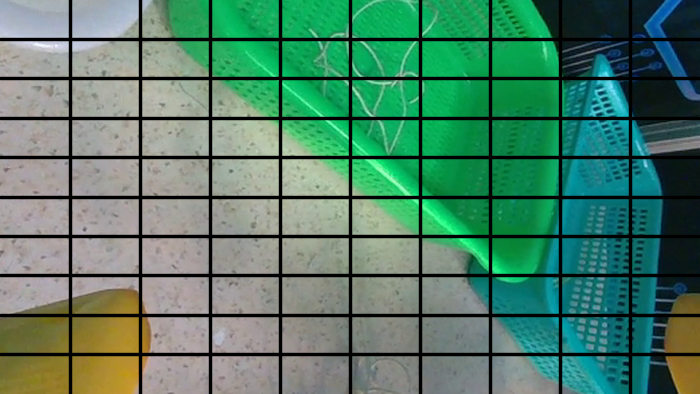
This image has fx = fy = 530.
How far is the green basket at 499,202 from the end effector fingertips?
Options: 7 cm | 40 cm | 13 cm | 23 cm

40 cm

